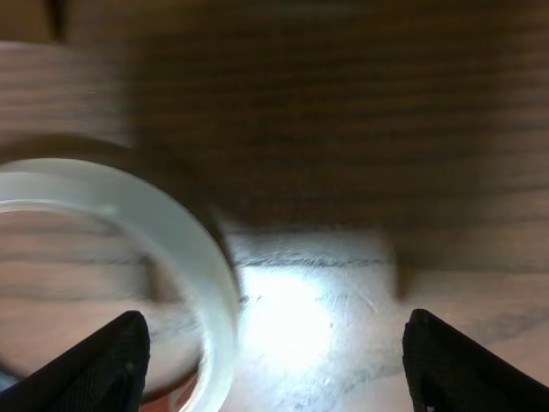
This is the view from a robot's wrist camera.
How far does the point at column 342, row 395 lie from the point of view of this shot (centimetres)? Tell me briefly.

Maybe 11.8 centimeters.

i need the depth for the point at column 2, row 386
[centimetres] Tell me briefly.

Close to 11.6 centimeters.

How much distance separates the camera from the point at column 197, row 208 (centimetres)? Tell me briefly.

9.6 centimeters, roughly.

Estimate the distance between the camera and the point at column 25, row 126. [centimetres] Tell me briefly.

8.8 centimeters.

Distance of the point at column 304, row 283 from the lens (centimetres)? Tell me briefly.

It's about 10.3 centimeters away.

